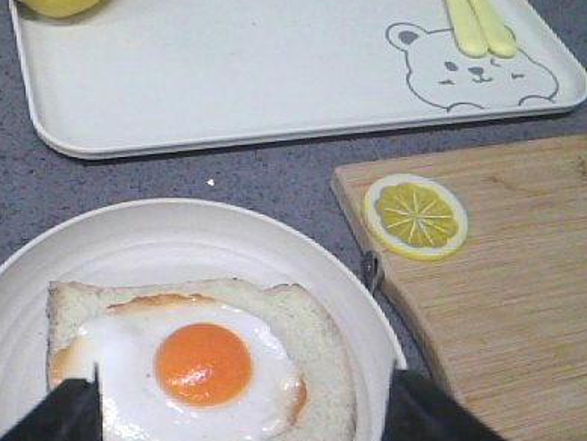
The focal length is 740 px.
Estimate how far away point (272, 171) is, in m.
0.433
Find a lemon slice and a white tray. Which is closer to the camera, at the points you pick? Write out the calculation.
Lemon slice: at (414, 215), depth ~ 39.9 cm
White tray: at (249, 32), depth ~ 50.7 cm
Comparison: 39.9 < 50.7
Closer to the camera: lemon slice
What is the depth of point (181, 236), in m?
0.377
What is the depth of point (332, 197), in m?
0.426
